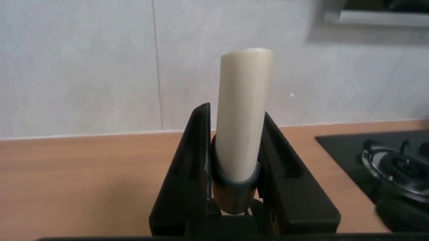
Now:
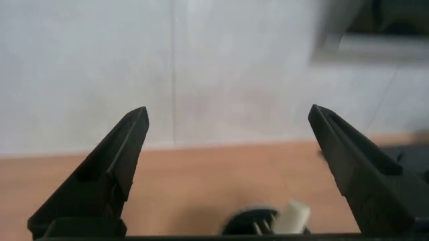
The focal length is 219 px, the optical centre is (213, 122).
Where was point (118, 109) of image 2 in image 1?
[100, 92]
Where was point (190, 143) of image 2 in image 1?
[178, 128]
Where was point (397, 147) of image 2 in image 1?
[403, 133]
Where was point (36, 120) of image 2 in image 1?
[15, 105]
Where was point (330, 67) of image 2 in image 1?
[330, 46]
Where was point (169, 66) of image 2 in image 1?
[152, 45]
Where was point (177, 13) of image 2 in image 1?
out of view
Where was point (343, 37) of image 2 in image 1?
[343, 9]
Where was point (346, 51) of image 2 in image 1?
[348, 27]
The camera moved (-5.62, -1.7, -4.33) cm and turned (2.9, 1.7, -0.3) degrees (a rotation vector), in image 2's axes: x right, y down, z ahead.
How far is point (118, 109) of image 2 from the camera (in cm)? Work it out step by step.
Match in image 1: (100, 92)
Lens distortion: small
With the camera's turn undone = (100, 92) rotated by (-2.9, -1.7, 0.3) degrees = (92, 102)
Parallax in x = 92 - 118 = -26 px
Pixels from centre = 92 - 213 = -121 px
Depth = (focal length * move right - pixels from centre * move ahead) / parallax = (219 * (-5.62) - (-121) * (-4.33)) / (-26) = (-1230.78 - 523.93) / (-26) = -1754.71 / (-26) = 67.5 cm
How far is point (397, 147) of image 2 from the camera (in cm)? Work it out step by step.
Match in image 1: (403, 133)
Lens distortion: small
With the camera's turn undone = (403, 133) rotated by (-2.9, -1.7, 0.3) degrees = (393, 145)
Parallax in x = 393 - 397 = -4 px, too small to triangulate
Estimated depth ≈ 96.1 cm
